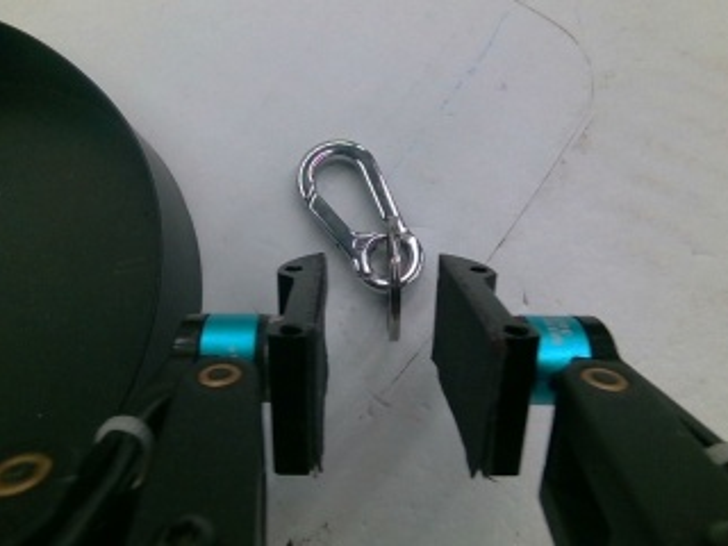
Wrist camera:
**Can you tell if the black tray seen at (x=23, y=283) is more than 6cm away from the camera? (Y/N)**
Y

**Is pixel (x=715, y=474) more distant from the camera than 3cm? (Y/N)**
Y

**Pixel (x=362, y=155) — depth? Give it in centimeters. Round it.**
14cm

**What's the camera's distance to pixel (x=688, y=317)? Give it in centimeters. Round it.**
13cm

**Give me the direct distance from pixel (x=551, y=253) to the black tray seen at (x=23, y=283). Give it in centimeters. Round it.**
15cm

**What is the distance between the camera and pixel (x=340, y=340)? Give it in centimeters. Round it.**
13cm

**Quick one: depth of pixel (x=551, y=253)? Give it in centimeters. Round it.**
14cm

